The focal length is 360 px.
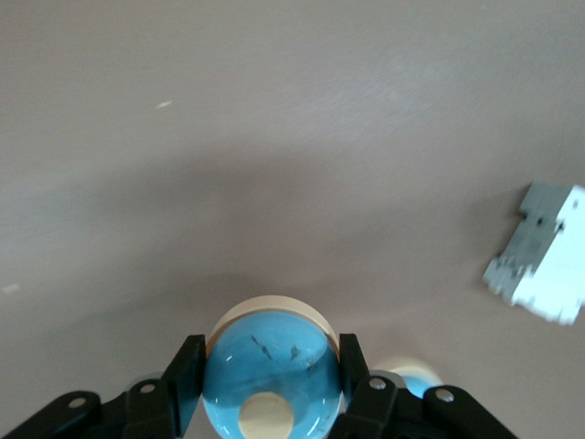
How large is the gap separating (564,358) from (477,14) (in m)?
0.25

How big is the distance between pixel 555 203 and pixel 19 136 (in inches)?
13.15

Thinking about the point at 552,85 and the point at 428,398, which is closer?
the point at 428,398

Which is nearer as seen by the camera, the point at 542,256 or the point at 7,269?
the point at 542,256

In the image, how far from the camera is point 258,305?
0.498ft

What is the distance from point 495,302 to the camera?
0.815 feet

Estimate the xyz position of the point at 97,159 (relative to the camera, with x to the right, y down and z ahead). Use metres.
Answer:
(-0.128, -0.040, 0.228)

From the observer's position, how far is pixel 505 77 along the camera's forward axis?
218 millimetres

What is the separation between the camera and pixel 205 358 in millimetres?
151

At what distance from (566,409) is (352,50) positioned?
11.93 inches

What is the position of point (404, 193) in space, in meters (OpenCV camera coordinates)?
(0.072, -0.018, 0.233)

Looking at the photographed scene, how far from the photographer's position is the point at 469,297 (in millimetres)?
248

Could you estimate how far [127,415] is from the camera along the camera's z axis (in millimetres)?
99

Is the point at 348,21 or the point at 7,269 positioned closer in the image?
the point at 348,21

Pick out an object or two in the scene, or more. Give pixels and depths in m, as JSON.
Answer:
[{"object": "blue bell", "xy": [271, 375], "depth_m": 0.127}, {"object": "white block", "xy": [538, 251], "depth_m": 0.210}]

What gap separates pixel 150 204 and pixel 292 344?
15.1 centimetres

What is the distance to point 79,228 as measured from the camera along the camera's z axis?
0.24m

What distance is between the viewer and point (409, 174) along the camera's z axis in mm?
230
